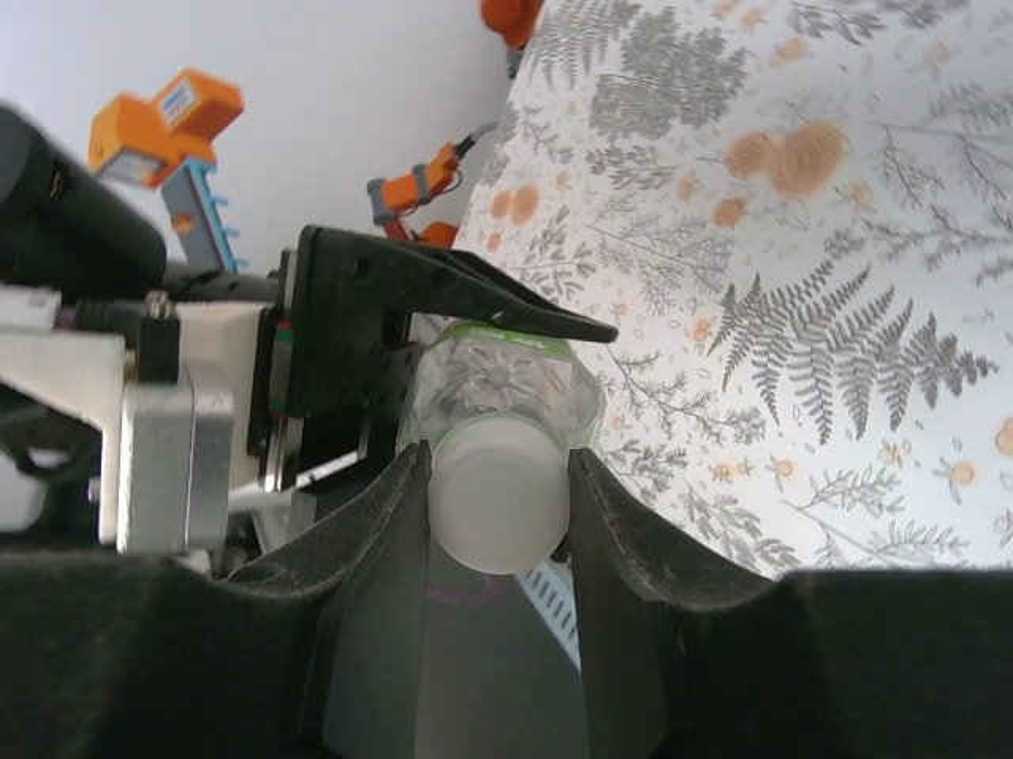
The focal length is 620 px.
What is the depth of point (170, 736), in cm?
3.8
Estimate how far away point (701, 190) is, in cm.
43.7
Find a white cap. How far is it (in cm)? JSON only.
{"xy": [497, 486], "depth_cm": 13.9}
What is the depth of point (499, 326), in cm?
22.4
